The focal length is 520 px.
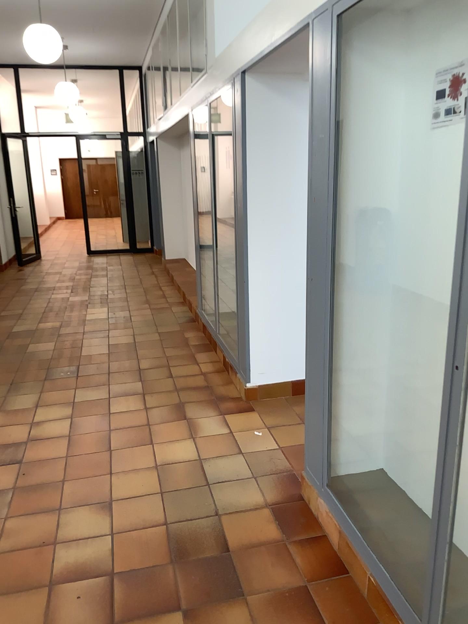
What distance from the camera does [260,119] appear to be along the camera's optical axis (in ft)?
10.8

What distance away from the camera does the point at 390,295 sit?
2.39 m

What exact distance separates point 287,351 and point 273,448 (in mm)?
838

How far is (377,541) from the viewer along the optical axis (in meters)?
2.07

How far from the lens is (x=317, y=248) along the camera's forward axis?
2.21m

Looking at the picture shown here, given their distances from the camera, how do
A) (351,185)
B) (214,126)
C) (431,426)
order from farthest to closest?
(214,126) > (351,185) > (431,426)

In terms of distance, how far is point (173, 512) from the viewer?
2.47 metres

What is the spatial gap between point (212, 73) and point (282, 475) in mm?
2723

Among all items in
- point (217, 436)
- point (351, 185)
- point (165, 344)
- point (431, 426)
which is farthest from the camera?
point (165, 344)

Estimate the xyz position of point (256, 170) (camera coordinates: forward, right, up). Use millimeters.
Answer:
(3361, 149, 872)

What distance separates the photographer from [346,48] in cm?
208

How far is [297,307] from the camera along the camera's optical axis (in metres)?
3.56

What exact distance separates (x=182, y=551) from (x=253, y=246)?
76.7 inches

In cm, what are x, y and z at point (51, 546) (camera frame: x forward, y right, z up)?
(226, -79, -105)

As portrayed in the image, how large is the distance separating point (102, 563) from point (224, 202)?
292 cm

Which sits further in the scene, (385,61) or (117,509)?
(117,509)

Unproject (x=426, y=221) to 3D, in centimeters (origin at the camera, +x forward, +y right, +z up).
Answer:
(207, 77, 33)

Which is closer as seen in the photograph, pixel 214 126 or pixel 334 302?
pixel 334 302

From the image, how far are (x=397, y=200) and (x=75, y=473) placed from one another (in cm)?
215

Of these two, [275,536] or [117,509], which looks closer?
[275,536]

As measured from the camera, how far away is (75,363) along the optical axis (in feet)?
14.3

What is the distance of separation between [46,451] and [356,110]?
2.48 m

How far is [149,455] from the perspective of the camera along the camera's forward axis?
2963mm
